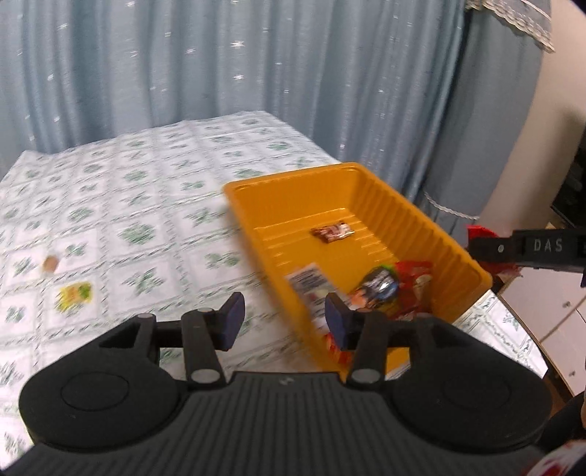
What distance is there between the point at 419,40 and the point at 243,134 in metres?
0.950

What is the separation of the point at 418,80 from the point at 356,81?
15.91 inches

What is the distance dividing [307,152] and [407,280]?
36.8 centimetres

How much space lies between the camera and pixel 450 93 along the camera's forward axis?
1003 millimetres

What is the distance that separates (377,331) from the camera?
0.083 metres

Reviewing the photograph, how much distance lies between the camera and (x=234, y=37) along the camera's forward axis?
0.624 m

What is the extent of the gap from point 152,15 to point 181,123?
33.4cm

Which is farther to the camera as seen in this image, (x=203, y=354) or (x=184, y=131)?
(x=184, y=131)

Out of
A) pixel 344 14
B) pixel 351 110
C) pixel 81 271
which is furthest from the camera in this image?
pixel 351 110

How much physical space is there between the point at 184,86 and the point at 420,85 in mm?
997

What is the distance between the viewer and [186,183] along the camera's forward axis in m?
0.444

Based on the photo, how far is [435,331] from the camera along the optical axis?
0.266ft

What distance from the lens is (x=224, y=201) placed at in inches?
16.29

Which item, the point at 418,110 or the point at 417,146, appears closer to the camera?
the point at 418,110

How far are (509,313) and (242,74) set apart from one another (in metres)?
0.845

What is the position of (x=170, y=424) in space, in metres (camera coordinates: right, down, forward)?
(-0.024, 0.040, 0.042)

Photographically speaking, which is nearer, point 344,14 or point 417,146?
point 344,14

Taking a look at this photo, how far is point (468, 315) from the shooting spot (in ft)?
0.906

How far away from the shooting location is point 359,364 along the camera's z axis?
6.5 cm

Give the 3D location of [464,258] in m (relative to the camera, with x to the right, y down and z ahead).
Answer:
(0.203, 0.030, 0.262)

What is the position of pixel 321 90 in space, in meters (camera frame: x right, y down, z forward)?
(0.133, -0.521, 0.908)

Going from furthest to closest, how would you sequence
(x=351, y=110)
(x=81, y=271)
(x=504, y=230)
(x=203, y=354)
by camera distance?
(x=504, y=230) → (x=351, y=110) → (x=81, y=271) → (x=203, y=354)

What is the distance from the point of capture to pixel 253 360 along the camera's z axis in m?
0.234
